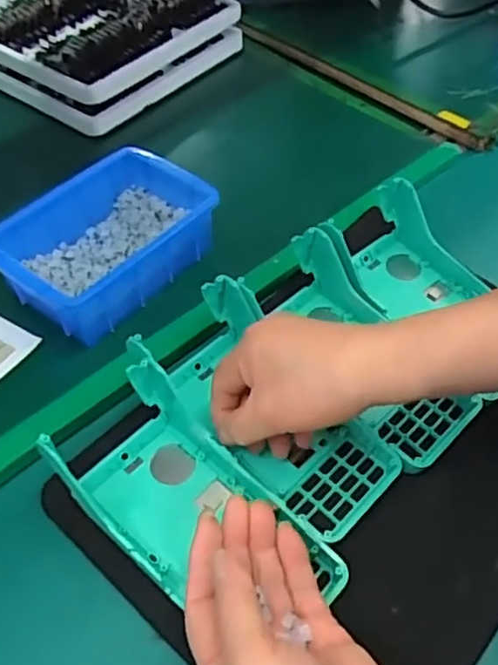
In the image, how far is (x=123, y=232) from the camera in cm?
48.9

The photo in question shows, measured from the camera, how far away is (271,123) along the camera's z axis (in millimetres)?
646

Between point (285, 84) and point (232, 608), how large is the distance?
52.9cm

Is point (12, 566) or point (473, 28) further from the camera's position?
point (473, 28)

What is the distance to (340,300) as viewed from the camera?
1.504 ft

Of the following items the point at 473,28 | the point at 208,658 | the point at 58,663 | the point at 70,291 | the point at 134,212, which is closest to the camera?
the point at 208,658

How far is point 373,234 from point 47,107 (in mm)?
336

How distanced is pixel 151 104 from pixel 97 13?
0.118 metres

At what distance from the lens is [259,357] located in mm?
333

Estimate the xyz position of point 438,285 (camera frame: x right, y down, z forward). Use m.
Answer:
(0.145, -0.036, 0.471)

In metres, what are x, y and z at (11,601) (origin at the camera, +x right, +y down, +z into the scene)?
(-0.142, 0.162, 0.381)

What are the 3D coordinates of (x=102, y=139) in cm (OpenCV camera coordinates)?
(-13.6, -18.0, 59.2)

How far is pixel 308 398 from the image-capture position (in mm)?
321

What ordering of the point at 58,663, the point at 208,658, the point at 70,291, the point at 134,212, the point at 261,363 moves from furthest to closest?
the point at 134,212 > the point at 70,291 > the point at 58,663 > the point at 261,363 > the point at 208,658

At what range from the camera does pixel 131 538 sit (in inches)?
13.88

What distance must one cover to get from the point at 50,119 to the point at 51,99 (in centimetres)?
1.9

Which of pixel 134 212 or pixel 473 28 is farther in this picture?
pixel 473 28

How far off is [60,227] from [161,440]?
196 millimetres

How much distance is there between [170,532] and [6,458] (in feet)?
0.376

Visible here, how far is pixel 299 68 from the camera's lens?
2.194 ft

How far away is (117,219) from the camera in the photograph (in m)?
0.501

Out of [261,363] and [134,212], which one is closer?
[261,363]

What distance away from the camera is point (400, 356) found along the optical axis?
0.315 meters
